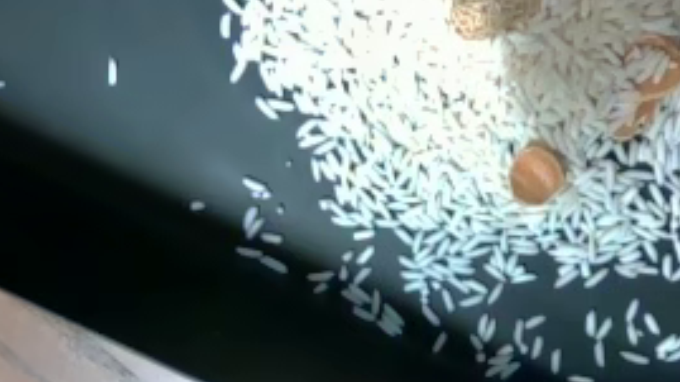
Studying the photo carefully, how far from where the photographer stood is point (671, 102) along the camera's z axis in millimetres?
177

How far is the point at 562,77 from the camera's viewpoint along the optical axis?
0.179m

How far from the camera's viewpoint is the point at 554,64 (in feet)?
0.587

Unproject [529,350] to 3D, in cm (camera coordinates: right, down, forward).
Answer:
(4.8, 4.0, 20.2)

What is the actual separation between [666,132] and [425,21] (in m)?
0.060

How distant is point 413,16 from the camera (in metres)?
0.185

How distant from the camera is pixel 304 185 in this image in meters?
0.204

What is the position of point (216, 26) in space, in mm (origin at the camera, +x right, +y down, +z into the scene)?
(-28, -38, 199)

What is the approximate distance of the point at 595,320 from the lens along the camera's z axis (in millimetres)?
196

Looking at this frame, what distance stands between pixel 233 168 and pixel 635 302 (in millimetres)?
104

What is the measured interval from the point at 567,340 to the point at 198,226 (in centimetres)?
9.7

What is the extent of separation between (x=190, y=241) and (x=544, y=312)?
0.298 ft

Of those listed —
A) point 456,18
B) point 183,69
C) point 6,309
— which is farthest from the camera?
point 6,309

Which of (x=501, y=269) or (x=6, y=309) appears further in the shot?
(x=6, y=309)

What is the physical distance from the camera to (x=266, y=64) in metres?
0.199

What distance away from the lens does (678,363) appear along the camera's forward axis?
0.194 m

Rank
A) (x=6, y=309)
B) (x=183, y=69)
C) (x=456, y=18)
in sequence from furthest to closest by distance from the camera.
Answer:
(x=6, y=309), (x=183, y=69), (x=456, y=18)

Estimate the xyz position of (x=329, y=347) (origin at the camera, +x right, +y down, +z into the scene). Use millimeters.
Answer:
(-2, 38, 201)

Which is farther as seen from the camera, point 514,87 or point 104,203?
point 104,203

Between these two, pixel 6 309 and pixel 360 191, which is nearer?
pixel 360 191

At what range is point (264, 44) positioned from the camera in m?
0.197

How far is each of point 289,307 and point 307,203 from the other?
2.7cm

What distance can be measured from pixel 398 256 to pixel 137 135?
0.231ft
